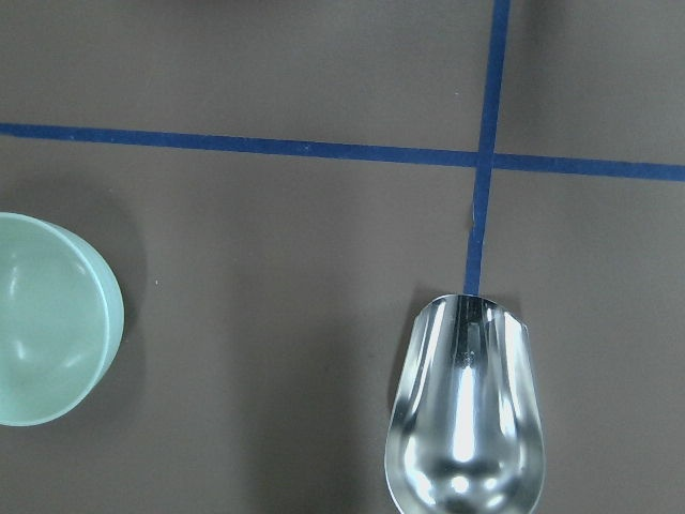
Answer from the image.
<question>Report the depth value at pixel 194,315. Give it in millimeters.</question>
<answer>353 mm</answer>
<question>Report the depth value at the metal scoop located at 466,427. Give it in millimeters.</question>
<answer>313 mm</answer>
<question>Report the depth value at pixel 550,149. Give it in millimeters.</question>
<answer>318 mm</answer>
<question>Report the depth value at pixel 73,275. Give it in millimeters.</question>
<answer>354 mm</answer>
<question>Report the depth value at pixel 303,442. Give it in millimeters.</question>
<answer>352 mm</answer>
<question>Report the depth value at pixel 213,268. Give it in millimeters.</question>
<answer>349 mm</answer>
